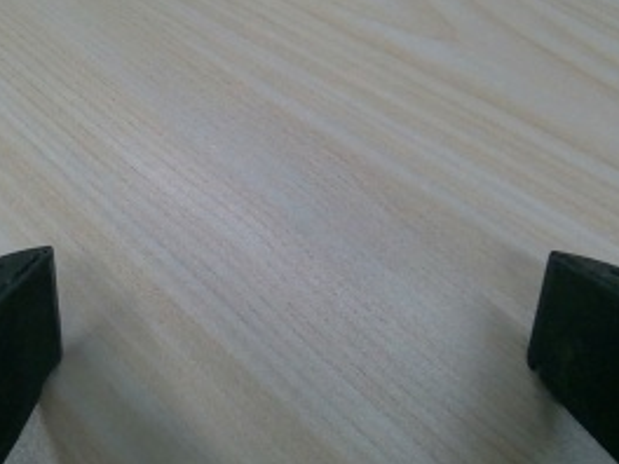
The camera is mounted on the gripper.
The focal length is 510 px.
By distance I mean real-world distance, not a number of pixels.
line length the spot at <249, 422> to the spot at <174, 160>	6.1 cm.
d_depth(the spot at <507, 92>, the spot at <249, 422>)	4.4 cm.
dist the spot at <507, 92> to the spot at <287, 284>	7.8 cm.
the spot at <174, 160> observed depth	11.7 cm.
